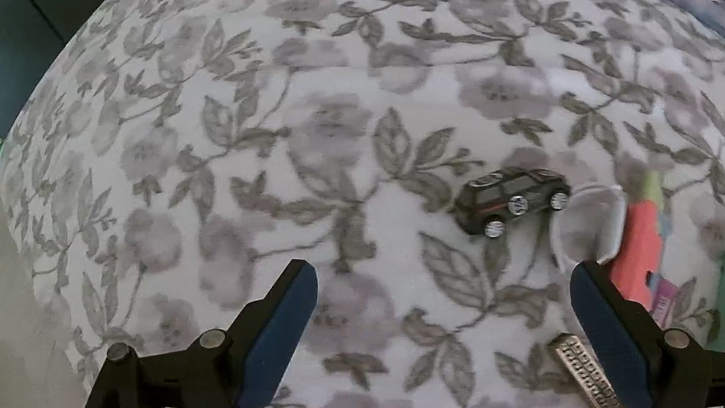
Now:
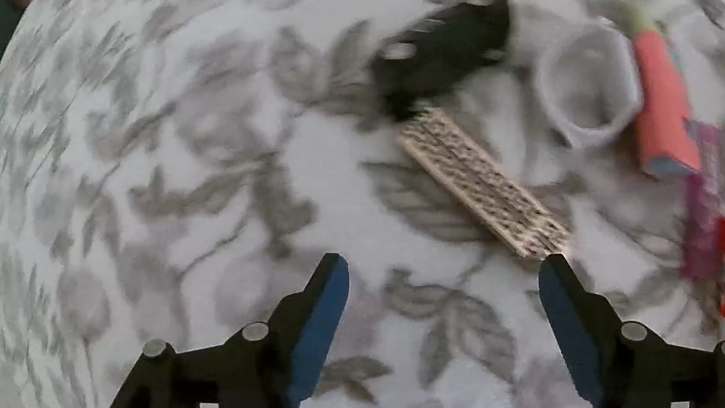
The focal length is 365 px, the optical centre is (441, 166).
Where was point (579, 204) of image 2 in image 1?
[552, 308]
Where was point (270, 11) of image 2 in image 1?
[384, 90]
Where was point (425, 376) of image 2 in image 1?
[408, 383]
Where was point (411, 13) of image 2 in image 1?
[484, 133]
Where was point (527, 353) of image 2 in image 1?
[481, 393]
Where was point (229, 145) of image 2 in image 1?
[328, 182]
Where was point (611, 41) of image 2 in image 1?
[615, 203]
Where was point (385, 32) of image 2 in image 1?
[462, 142]
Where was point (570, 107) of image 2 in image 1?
[569, 241]
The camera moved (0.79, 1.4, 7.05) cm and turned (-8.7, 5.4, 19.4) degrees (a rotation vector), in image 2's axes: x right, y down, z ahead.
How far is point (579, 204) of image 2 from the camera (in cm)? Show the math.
In image 1: (552, 308)
Lens distortion: too large to triangulate
Estimated depth ≈ 15.0 cm
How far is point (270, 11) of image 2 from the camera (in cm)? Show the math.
In image 1: (384, 90)
Lens distortion: too large to triangulate
Estimated depth ≈ 17.4 cm
